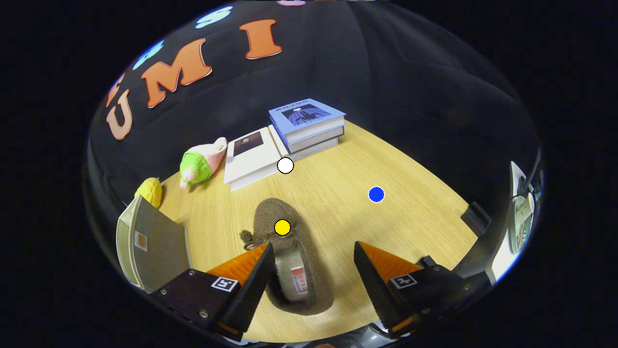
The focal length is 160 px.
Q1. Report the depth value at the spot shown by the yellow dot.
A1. about 20.1 cm

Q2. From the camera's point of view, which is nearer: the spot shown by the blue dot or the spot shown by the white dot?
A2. the spot shown by the blue dot

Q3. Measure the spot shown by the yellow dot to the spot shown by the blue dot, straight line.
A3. about 19.5 cm

